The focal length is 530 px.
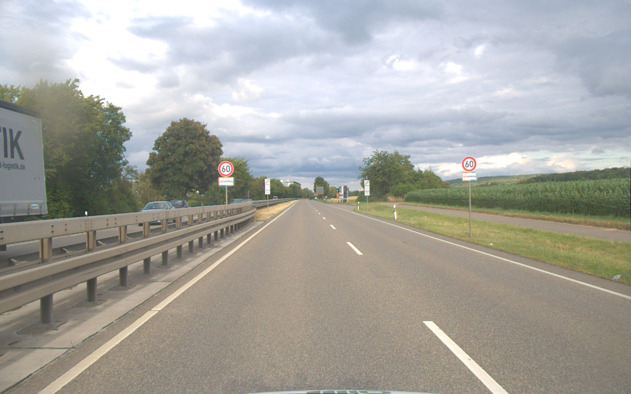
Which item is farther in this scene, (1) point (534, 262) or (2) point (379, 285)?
(1) point (534, 262)

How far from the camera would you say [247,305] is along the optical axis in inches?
293

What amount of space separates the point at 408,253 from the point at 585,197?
58.3 ft

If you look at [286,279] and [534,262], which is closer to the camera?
[286,279]

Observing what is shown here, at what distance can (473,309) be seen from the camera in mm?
7350

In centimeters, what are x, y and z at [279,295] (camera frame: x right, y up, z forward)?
(-64, -150, 820)

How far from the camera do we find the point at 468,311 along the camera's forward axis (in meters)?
7.21

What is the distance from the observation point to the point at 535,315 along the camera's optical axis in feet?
22.8

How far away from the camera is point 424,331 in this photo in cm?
611

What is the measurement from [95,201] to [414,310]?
1757 inches

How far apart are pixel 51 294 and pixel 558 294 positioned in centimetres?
720

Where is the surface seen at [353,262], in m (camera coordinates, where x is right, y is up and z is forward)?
(0.77, -1.54, 12.40)

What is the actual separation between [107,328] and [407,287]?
4933 mm

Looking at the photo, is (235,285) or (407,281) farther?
(407,281)

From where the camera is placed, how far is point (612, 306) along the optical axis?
752cm

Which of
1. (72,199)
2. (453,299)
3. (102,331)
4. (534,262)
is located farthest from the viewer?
(72,199)

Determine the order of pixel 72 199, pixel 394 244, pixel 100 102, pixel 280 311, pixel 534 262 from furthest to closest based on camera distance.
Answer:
pixel 72 199 → pixel 100 102 → pixel 394 244 → pixel 534 262 → pixel 280 311

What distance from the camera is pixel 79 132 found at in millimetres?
37087

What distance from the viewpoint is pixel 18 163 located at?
574 inches

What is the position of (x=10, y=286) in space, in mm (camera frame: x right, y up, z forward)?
(-2718, -772, 4639)

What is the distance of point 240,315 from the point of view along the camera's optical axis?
6821 mm

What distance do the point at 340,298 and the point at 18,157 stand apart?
11.0 meters

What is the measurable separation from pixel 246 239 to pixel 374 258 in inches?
273
